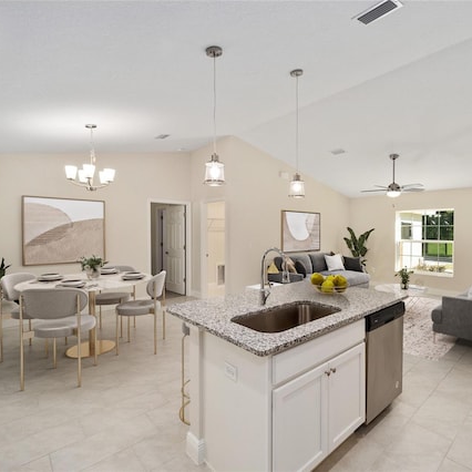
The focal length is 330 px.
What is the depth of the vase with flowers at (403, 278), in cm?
527.3
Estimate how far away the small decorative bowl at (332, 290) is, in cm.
256.1
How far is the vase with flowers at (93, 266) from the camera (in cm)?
385.5
